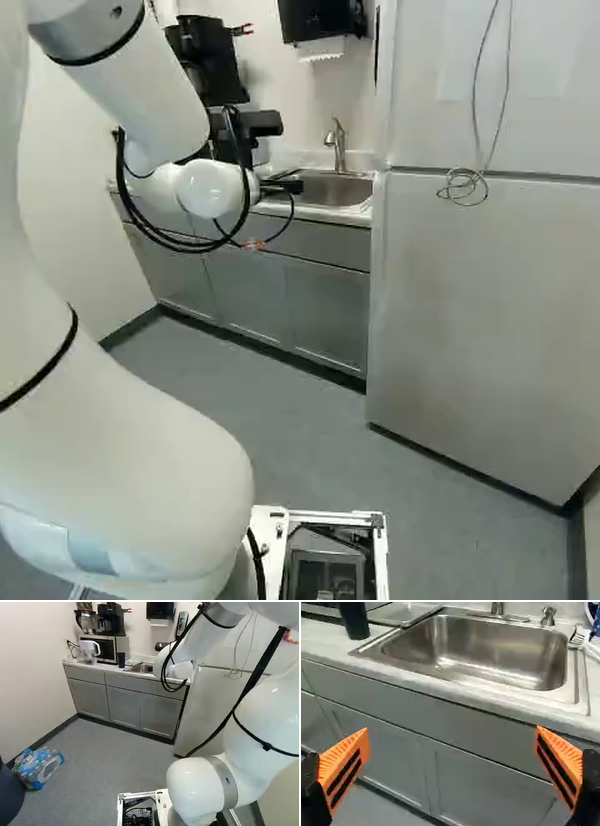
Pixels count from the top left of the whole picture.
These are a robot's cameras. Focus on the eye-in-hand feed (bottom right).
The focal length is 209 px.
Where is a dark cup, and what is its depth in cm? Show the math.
Pixel: (352, 612)
Edge pixels: (340, 611), (365, 606)
Apparent size = sqrt((365 - 340)^2 + (611 - 606)^2) = 25 px
Actual size: about 7.6 cm
Distance from the camera = focal length * actual size / apparent size = 209 * 7.6 / 25 = 63.5 cm
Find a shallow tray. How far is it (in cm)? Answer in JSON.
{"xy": [408, 610], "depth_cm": 90.6}
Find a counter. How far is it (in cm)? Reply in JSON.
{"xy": [306, 645], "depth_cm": 65.6}
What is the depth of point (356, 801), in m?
1.025
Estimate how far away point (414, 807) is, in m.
1.001
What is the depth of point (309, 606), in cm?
80.6
